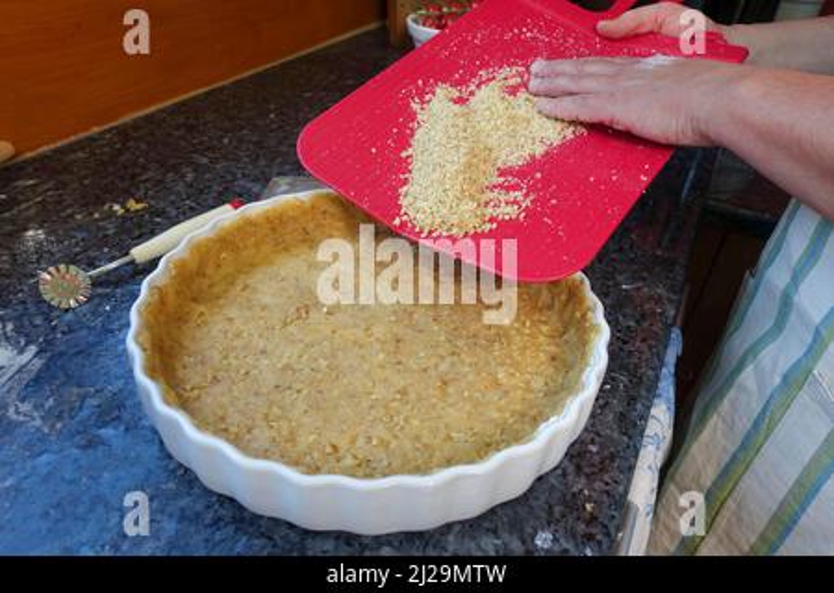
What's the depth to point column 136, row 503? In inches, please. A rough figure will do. 20 inches from the camera.
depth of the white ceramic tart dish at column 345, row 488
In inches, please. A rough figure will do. Its depth is about 18 inches.
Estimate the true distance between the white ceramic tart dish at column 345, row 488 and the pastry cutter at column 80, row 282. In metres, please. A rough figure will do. That's roughly 0.28 metres.
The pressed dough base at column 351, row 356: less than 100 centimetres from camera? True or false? true
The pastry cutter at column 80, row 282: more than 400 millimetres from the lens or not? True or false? true
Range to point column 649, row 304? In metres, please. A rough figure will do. 0.66 metres, roughly.
